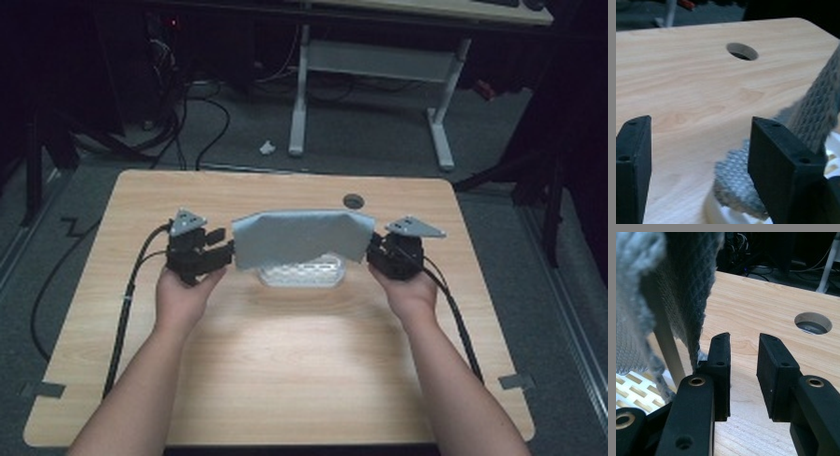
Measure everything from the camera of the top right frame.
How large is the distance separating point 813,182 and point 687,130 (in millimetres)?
199

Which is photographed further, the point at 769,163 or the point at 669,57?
the point at 669,57

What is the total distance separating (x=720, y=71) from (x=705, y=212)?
0.204 metres

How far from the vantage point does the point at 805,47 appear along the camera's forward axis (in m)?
0.508

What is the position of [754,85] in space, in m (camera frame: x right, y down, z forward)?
(0.032, -0.034, 0.366)

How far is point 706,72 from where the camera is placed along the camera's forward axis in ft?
1.157

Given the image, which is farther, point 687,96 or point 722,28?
point 722,28

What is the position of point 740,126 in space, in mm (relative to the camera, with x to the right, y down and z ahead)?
(12, 15, 297)

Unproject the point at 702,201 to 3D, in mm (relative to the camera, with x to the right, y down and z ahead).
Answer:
(-20, 70, 213)

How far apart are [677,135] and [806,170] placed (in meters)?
0.193

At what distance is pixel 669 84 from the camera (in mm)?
311

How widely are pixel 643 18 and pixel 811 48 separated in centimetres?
153.2

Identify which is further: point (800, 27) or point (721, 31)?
point (800, 27)

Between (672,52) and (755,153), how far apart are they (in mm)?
290

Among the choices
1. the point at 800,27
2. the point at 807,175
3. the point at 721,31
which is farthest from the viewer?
the point at 800,27

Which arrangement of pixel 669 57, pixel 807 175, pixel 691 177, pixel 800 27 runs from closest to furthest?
pixel 807 175, pixel 691 177, pixel 669 57, pixel 800 27

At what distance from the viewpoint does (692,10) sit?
2136mm

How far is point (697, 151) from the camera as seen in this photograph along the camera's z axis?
0.822 feet

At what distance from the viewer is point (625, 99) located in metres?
0.268

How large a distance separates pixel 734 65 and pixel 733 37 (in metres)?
0.085

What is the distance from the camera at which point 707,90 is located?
12.82 inches

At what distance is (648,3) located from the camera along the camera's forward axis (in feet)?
6.452

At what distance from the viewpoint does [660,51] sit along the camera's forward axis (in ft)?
1.170
